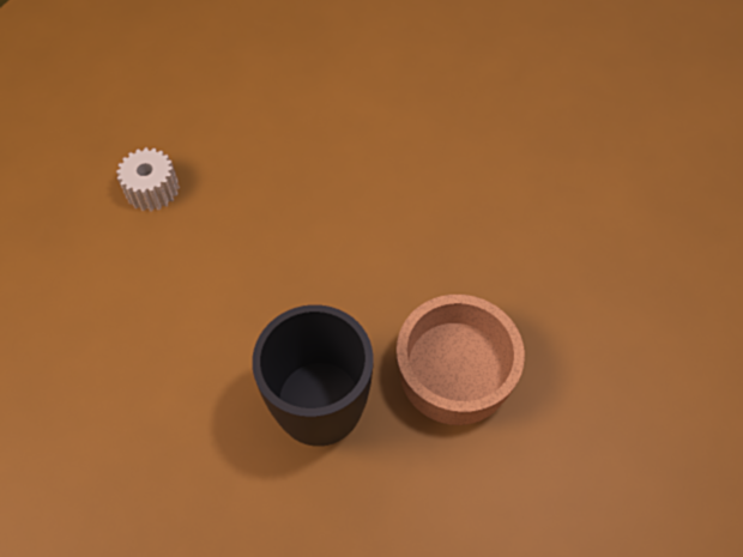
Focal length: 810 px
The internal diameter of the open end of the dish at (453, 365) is 5 centimeters.
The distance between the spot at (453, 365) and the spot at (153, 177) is 19 centimeters.
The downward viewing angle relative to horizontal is 61°.
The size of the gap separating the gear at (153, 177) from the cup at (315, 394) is 12 centimeters.
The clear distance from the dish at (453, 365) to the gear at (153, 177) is 15 centimeters.
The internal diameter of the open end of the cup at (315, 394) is 4 centimeters.
